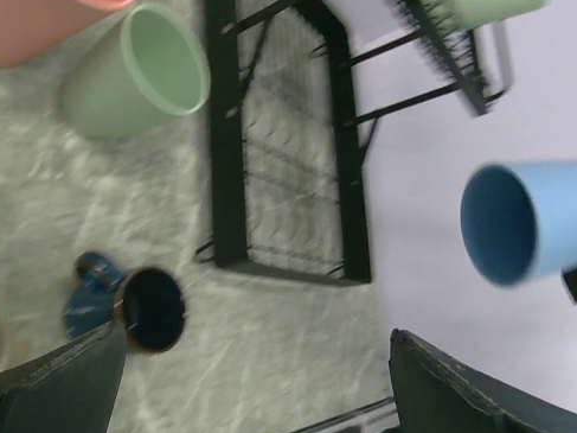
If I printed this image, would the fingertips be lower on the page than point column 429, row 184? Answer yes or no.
Yes.
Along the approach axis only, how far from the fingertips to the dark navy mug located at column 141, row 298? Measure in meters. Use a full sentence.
To be level with the dark navy mug located at column 141, row 298, the gripper must still advance 0.140 m.
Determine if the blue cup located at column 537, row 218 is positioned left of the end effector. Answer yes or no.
No.
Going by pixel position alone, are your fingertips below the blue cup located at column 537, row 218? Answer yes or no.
Yes.
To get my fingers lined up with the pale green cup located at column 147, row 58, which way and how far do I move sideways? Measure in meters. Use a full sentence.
The side-to-side move that centers the gripper on the pale green cup located at column 147, row 58 is 0.098 m to the left.
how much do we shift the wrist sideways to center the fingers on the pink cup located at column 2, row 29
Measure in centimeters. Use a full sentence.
Centering the tool tip on the pink cup located at column 2, row 29 calls for a sideways translation of 16.8 cm to the left.
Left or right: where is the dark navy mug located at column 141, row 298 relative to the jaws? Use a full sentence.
In the photo, the dark navy mug located at column 141, row 298 is found to the left of the gripper.
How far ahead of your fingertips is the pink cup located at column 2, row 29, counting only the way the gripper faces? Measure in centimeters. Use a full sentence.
The forward distance from the fingertips along the approach axis to the pink cup located at column 2, row 29 is 22.3 cm.
